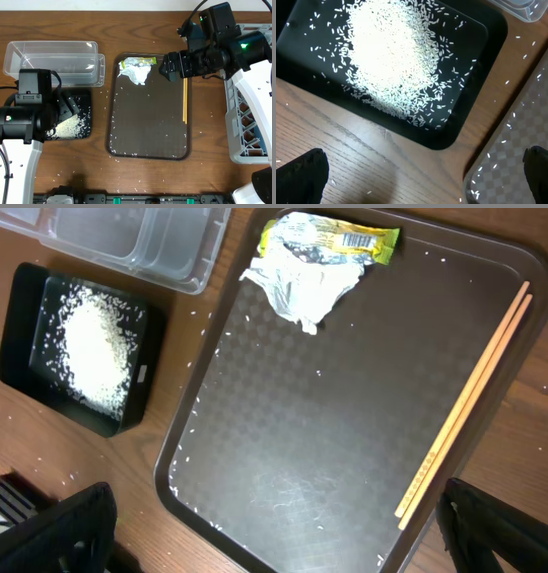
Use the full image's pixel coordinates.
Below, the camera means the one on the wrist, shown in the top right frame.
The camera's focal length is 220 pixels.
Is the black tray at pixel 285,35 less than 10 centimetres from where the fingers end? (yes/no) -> no
